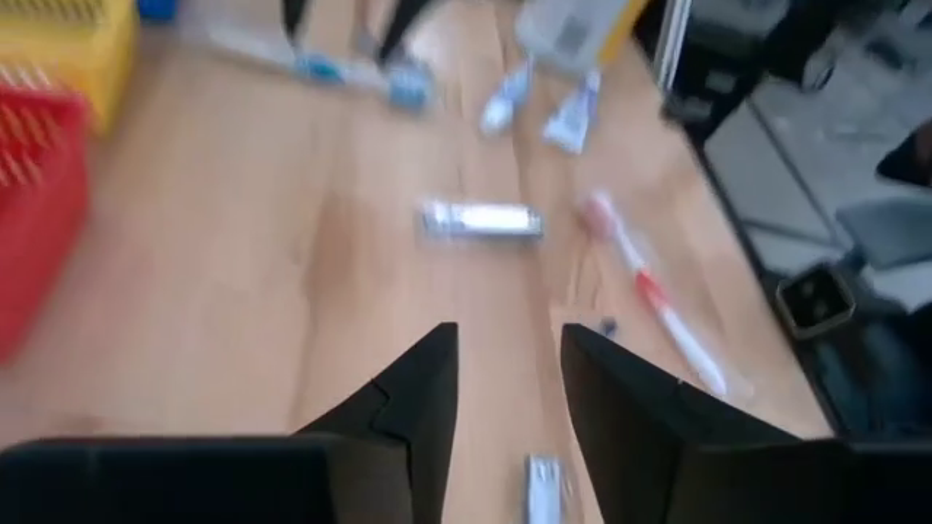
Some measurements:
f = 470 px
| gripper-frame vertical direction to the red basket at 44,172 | Up. |
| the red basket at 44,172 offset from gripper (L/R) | Left 17.1 centimetres. |
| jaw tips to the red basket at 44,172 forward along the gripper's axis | 8.1 centimetres. |
